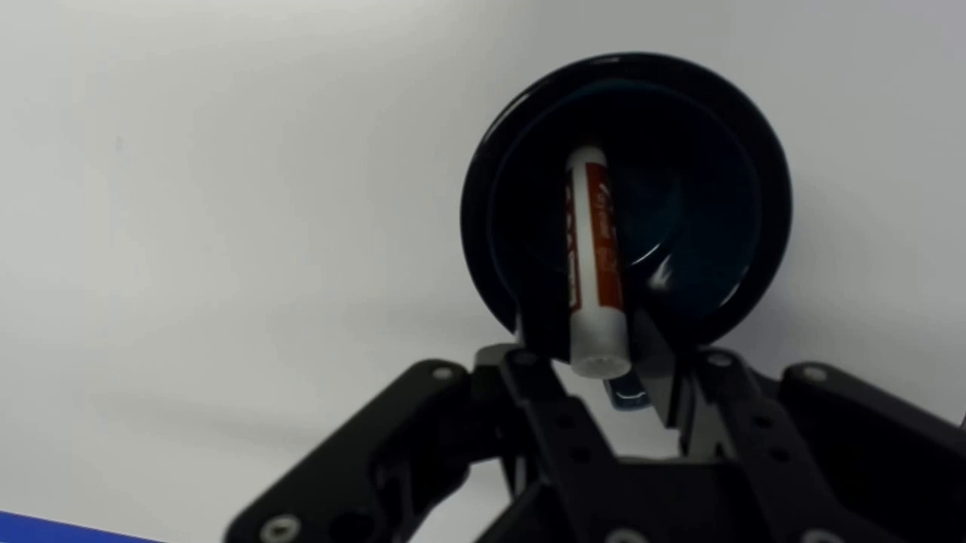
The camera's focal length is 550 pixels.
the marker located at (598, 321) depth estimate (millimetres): 173
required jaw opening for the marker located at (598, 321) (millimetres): 17
